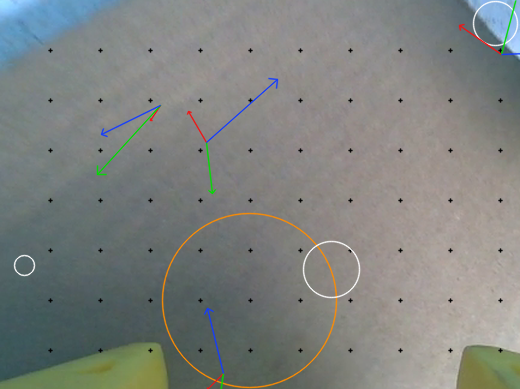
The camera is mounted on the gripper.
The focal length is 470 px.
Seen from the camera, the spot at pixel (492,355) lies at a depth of 0.08 meters.
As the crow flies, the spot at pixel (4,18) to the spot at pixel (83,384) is 0.16 meters.
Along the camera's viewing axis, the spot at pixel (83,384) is 0.08 meters out.
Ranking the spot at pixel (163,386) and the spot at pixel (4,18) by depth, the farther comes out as the spot at pixel (4,18).
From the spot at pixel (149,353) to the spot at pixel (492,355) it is 0.06 meters.
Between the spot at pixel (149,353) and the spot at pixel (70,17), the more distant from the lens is the spot at pixel (70,17).
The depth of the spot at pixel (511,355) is 0.08 meters.
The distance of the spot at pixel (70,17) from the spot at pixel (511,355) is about 0.19 meters.
